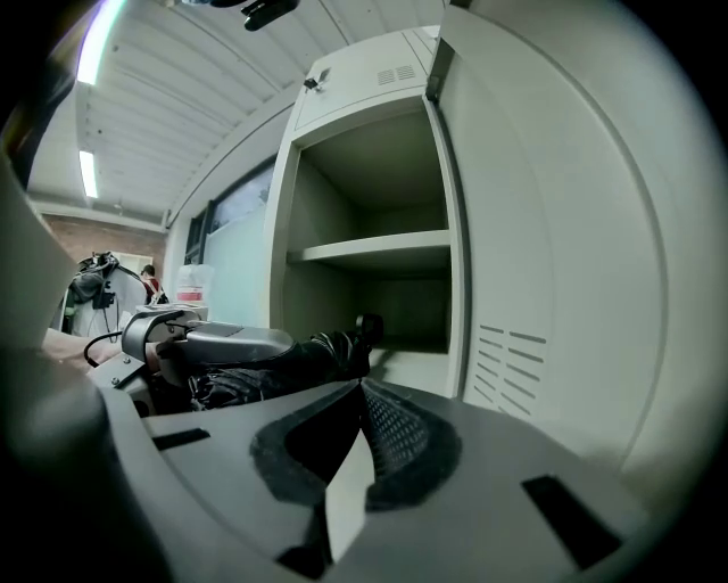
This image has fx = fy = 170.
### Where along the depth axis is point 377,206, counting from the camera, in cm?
54.2 cm

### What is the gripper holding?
Nothing

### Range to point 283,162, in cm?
25.0 cm

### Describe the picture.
A wide-angle wrist camera view shows a gripper in front of an open, empty pale metal locker, with another robotic arm at the left and a room behind it.

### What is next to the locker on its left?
A window with a frosted lower part is to the left of the locker.

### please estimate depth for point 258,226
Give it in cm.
142.2 cm

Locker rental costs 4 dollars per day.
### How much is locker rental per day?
Locker rental costs 4 dollars per day.

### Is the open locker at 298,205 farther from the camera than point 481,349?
yes

